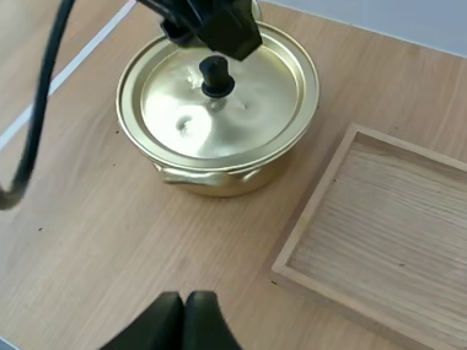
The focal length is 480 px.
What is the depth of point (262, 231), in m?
0.41
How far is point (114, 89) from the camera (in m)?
0.51
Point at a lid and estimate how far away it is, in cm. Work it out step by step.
Pixel: (186, 129)
Endpoints: (119, 116), (317, 85)
Size in pixels = √((317 − 119)² + (116 − 85)²) = 200 px
True size ≈ 16.5 cm
Distance = focal length × true size / size in pixels = 480 × 16.5 / 200 = 39.6 cm
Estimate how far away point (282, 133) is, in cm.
37.2
